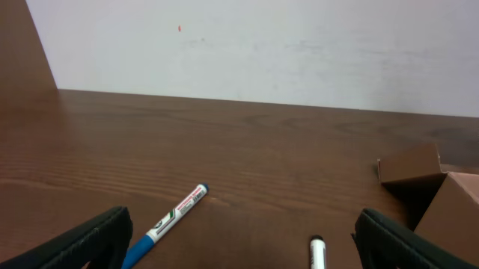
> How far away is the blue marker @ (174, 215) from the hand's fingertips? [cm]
approximately 21.9 cm
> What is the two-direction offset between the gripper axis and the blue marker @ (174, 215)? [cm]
left: 8.0 cm, down: 14.1 cm
